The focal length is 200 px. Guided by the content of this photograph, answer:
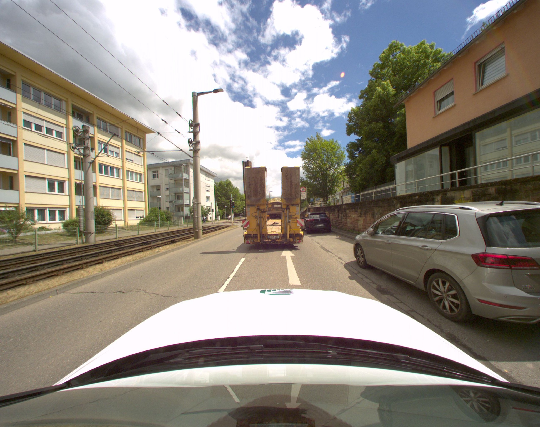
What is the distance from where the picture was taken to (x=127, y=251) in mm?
9036

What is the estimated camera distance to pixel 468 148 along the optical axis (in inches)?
361

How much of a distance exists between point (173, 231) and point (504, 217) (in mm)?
23927

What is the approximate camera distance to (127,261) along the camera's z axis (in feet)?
22.1

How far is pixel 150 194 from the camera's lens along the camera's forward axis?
4800 cm

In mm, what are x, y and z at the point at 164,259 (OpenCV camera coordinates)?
(-3820, 1619, 7075)

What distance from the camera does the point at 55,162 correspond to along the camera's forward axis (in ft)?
62.6

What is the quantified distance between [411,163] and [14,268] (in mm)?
18903

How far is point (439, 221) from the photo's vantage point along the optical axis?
305 cm

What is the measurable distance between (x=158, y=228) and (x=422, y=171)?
2759 centimetres

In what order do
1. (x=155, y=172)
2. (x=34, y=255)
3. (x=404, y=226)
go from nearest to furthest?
(x=404, y=226), (x=34, y=255), (x=155, y=172)

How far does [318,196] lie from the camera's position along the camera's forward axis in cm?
2524

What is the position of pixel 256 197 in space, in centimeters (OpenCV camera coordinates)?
(-72, -59, 841)

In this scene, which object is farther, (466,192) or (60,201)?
(60,201)

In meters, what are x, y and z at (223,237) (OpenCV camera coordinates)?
(-3.40, 1.64, 13.54)

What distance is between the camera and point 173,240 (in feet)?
42.5

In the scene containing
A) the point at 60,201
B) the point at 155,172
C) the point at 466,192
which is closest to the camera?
the point at 466,192

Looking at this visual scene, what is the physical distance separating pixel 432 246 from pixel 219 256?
6.30 m

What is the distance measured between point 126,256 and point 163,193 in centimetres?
4385

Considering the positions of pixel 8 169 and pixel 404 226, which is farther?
pixel 8 169

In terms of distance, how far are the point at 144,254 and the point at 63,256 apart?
13.8ft

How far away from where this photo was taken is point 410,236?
12.0 feet

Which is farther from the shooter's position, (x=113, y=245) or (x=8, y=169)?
(x=8, y=169)
